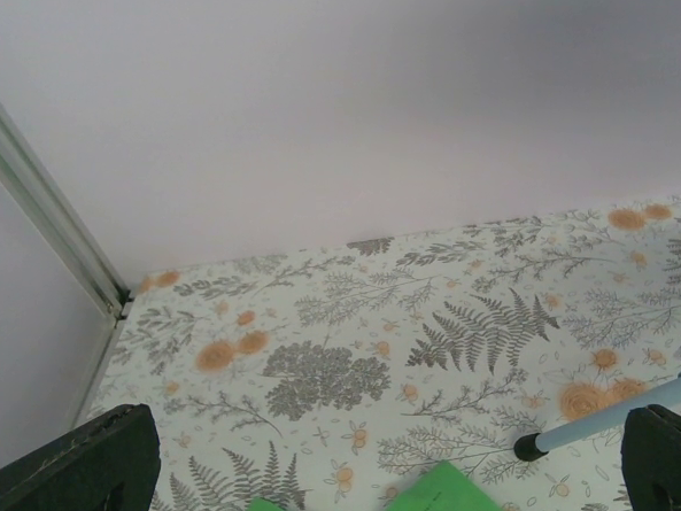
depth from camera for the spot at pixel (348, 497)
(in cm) About 39.9 cm.
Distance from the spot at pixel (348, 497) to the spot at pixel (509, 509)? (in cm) About 12.5 cm.
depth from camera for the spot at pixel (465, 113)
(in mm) About 511 mm.
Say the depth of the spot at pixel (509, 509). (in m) About 0.366 m.
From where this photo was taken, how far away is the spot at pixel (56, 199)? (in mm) About 576 mm.
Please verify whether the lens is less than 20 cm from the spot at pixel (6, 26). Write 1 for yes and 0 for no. 0
